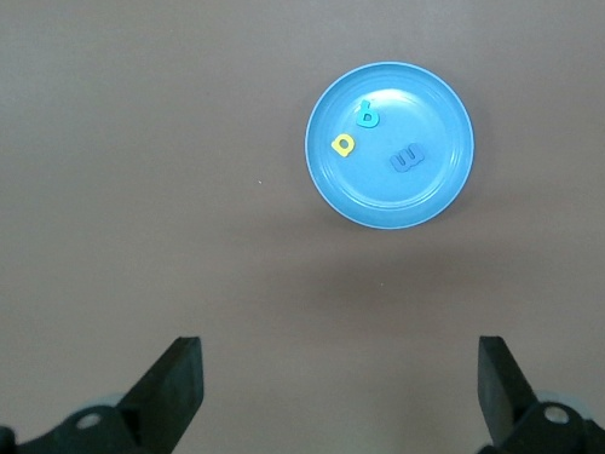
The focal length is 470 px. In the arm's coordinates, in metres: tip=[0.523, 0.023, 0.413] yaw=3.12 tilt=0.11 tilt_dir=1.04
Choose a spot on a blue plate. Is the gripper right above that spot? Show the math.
Blue plate: pixel (390, 145)
Where the gripper would land: (380, 160)
Gap right in the image ≈ 0.012 m
Gap up in the image ≈ 0.017 m
Image right, in the arm's axes = (cos(yaw), sin(yaw)) = (cos(3.12), sin(3.12)) = (-1.000, 0.022)
Image up, in the arm's axes = (-sin(yaw), cos(yaw)) = (-0.022, -1.000)
Move = gap right · image right + gap up · image up = 0.012 · (-1.000, 0.022) + 0.017 · (-0.022, -1.000) = (-0.012, -0.017) m
Target = tip + move = (0.523, 0.023) + (-0.012, -0.017) = (0.511, 0.006) m
Length of the move = √((-0.012)² + (-0.017)²) = 0.021 m
Lined up (within 0.02 m)? 0.021 ≥ 0.02, so no
